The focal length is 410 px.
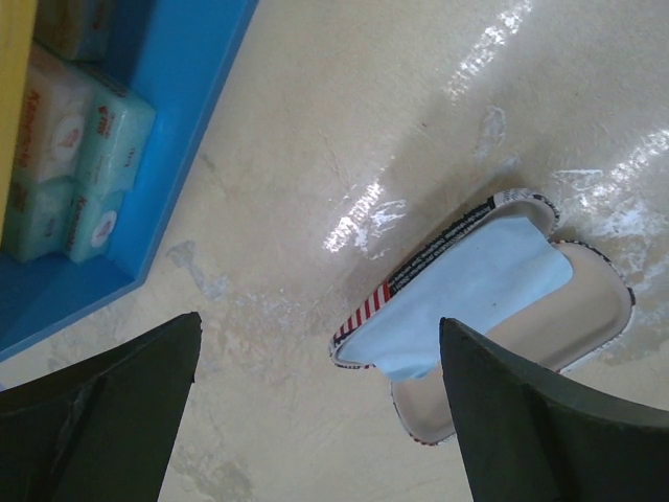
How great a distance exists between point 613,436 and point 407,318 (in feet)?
0.645

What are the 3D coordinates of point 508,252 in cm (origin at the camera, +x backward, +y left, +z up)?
(-21.6, -8.9, 0.1)

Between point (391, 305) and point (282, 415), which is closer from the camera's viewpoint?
point (391, 305)

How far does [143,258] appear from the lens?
0.330m

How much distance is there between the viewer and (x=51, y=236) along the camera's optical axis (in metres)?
0.296

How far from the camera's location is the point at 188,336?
0.133 metres

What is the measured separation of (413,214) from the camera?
256mm

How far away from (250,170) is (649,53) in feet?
0.760

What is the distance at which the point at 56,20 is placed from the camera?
244 mm

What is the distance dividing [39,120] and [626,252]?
1.138 feet

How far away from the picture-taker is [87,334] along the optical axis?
1.341 feet

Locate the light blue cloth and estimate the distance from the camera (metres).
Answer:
(477, 282), 0.234 metres

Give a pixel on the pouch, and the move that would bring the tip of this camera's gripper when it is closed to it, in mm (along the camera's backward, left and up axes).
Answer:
(584, 314), offset (-65, -137, -7)

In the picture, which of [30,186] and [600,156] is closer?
[600,156]

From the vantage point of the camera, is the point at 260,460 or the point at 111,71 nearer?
the point at 111,71

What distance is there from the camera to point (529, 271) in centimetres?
22.7

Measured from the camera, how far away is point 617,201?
21.7cm

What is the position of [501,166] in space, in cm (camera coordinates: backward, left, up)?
(-23.0, -9.1, 4.9)

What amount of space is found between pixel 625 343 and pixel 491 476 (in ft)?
0.646
